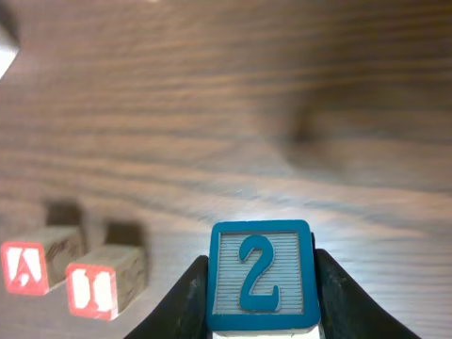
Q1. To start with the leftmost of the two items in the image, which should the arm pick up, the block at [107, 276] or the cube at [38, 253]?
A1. the cube

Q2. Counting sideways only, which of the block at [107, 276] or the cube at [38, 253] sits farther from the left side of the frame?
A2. the block

